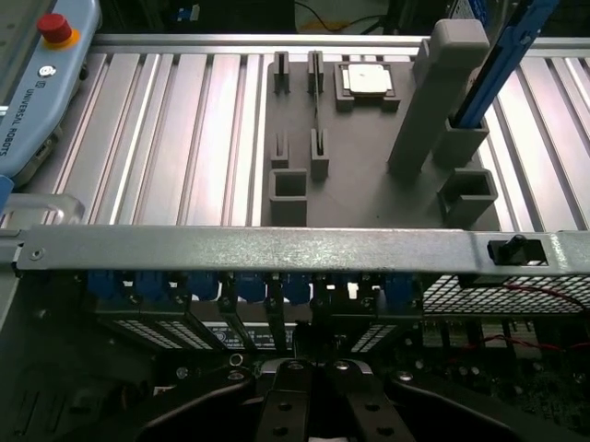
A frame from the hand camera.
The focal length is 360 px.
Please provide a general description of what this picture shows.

The picture shows a view from above of a ribbed metal work surface holding a grey fixture with several holders, with a metal bar and a darker area of electronic hardware in front of it.

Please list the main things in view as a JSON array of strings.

["red button", "blue-grey control device", "ribbed metal surface", "grey fixture", "square chip-like item", "blue tool", "metal bar", "metal mesh", "red wire", "black gripper"]

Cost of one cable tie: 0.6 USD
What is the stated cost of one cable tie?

The stated cost of one cable tie is 0.6 USD.

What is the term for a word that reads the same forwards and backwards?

A word that reads the same forwards and backwards is called a palindrome.

In this picture, how far from the camera is the point at column 272, row 267?

122 millimeters

Quick one: depth of the metal rail at column 277, row 247?

125 millimeters

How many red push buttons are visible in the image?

One red button

